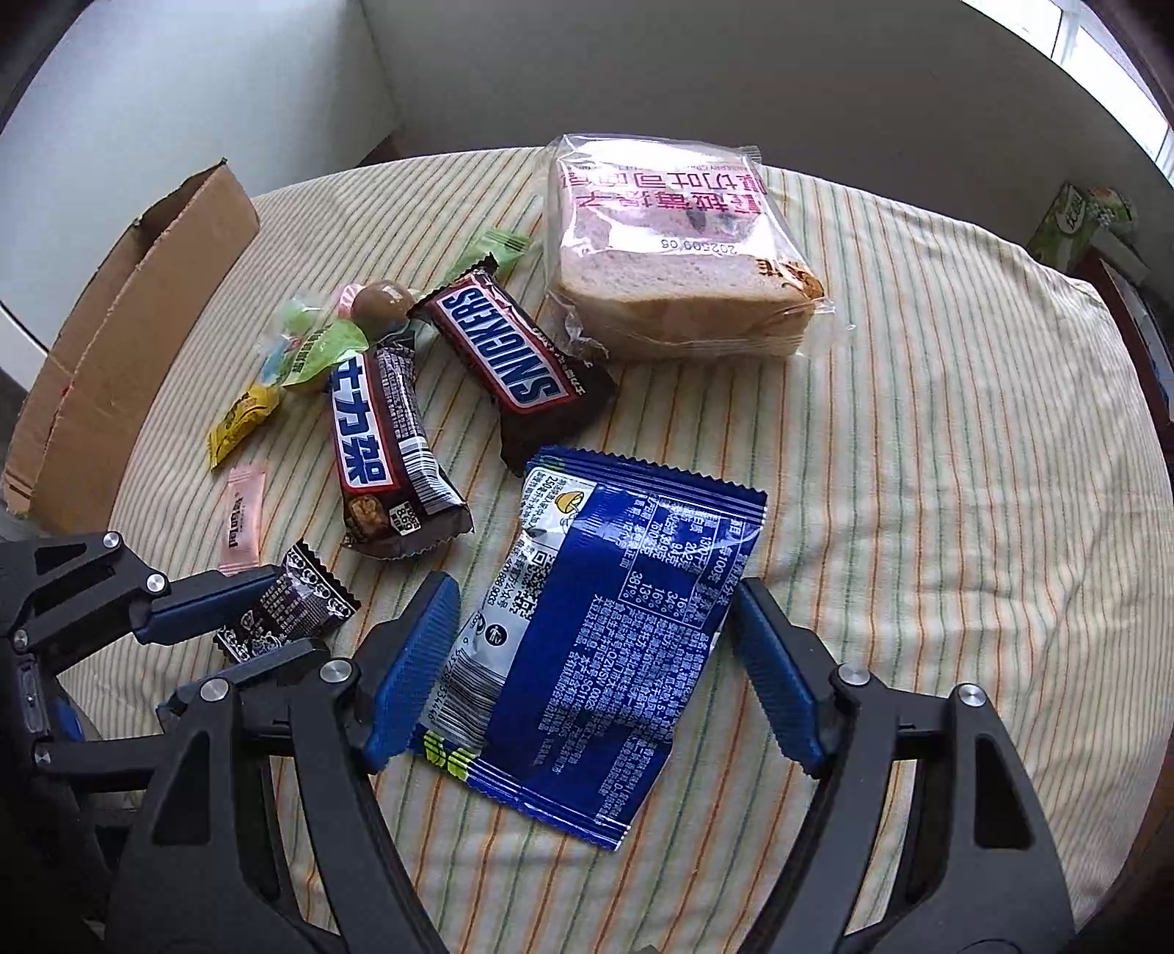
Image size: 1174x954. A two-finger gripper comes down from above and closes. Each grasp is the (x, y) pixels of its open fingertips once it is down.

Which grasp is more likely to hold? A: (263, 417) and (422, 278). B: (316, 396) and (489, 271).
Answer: A

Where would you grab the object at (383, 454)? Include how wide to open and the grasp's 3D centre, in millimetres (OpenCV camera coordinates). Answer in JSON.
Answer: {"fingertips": [[326, 484], [456, 404]], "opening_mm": 53, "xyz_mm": [-66, -6, 138]}

